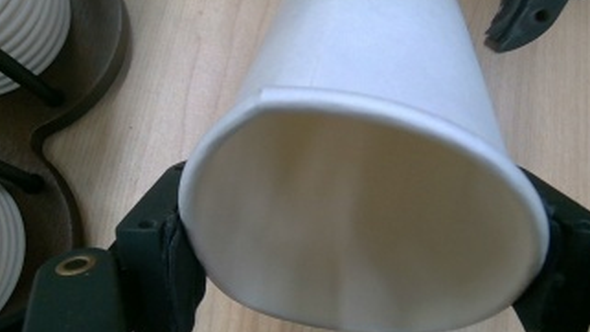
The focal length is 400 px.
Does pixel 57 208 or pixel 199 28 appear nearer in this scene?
pixel 57 208

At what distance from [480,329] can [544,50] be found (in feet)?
0.50

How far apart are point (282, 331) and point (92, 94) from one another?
0.13 m

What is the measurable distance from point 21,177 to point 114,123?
0.05 meters

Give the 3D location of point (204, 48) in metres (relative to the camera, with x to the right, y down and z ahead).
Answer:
(-0.044, -0.057, 0.197)

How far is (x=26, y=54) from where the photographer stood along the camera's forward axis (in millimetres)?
162

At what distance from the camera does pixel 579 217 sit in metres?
0.06

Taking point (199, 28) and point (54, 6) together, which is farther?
point (199, 28)

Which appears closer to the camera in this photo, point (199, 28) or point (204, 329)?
point (204, 329)

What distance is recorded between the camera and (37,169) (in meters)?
0.17

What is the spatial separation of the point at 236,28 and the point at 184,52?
28 mm

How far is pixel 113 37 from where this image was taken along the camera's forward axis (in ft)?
0.60

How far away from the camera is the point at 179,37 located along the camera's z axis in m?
0.20

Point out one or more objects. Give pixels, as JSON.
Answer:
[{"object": "cup", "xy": [363, 224]}]

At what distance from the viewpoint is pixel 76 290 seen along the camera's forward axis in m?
0.06

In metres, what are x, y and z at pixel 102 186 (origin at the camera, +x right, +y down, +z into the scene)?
(-0.085, 0.009, 0.177)

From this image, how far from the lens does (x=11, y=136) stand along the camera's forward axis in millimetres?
167

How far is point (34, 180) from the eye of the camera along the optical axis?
0.522 feet
